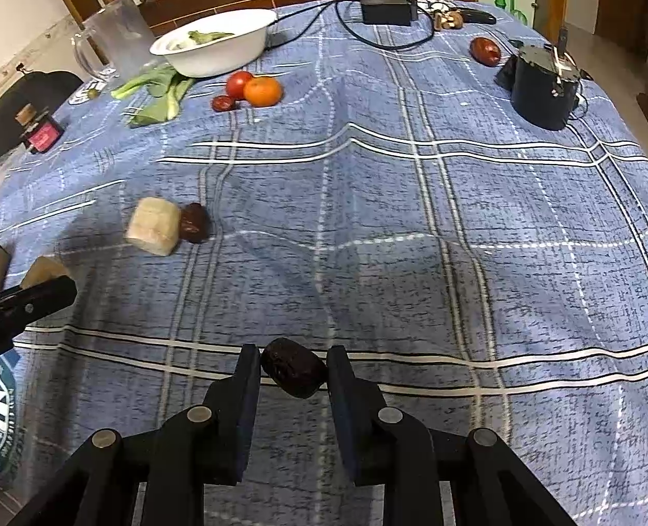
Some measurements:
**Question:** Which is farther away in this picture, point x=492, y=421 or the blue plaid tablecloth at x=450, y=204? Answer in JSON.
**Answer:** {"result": "blue plaid tablecloth at x=450, y=204"}

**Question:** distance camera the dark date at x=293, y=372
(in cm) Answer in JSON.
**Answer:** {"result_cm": 11}

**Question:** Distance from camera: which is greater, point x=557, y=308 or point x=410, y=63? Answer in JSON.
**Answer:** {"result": "point x=410, y=63"}

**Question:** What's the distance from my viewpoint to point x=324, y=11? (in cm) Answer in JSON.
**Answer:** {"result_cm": 38}

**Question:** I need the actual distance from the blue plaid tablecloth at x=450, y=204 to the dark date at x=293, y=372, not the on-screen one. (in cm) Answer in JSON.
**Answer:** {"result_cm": 13}

